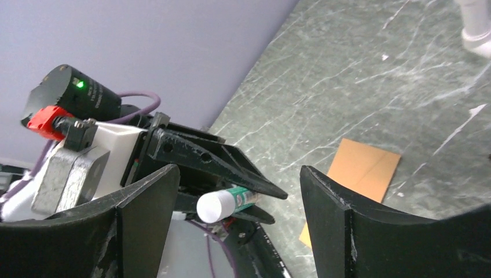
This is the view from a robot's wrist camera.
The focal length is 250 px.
1. What's the grasp width for the glue stick? [centimetres] Round it. Tell me briefly.
Around 2 cm, I'd say.
